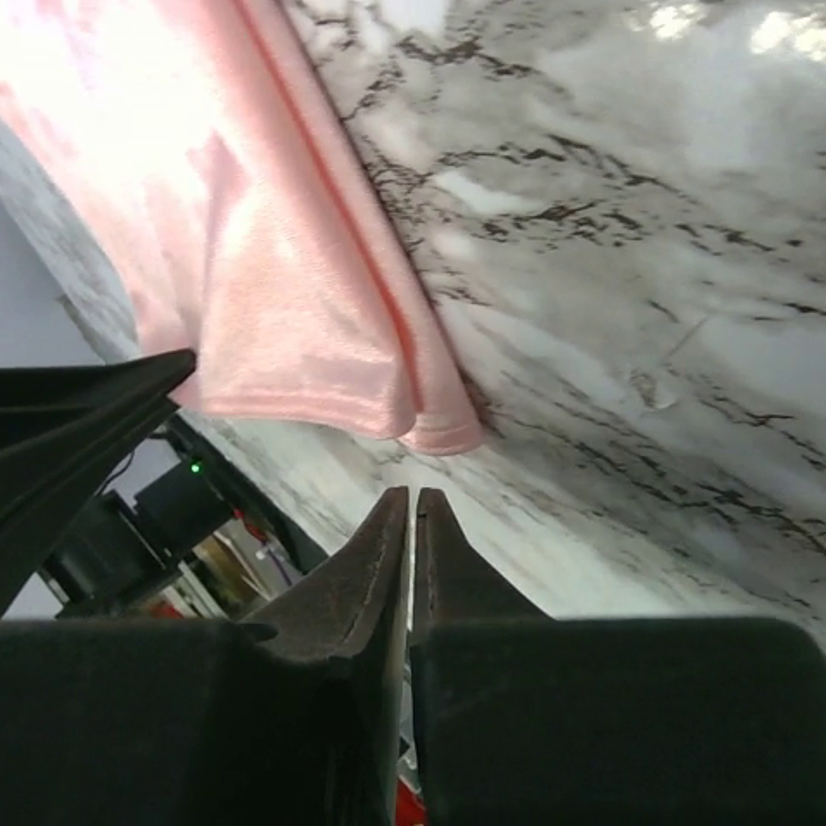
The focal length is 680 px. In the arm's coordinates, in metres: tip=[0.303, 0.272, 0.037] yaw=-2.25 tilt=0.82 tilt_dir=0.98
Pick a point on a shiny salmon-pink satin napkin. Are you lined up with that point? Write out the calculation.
Shiny salmon-pink satin napkin: pixel (178, 116)
Going straight down, the gripper lands at: (484, 446)
Offset right in the picture: about -0.098 m
Offset up in the picture: about 0.045 m
Picture right, in the arm's axes = (cos(yaw), sin(yaw)) = (cos(-2.25), sin(-2.25)) = (-0.628, -0.778)
Picture up, in the arm's axes = (-sin(yaw), cos(yaw)) = (0.778, -0.628)
Move = offset right * picture right + offset up * picture up = -0.098 * (-0.628, -0.778) + 0.045 * (0.778, -0.628) = (0.097, 0.048) m
New position = tip + move = (0.303, 0.272) + (0.097, 0.048) = (0.400, 0.320) m
Length of the move = sqrt(0.097^2 + 0.048^2) = 0.108 m
Lined up (within 0.02 m)? 0.108 >= 0.02, so no
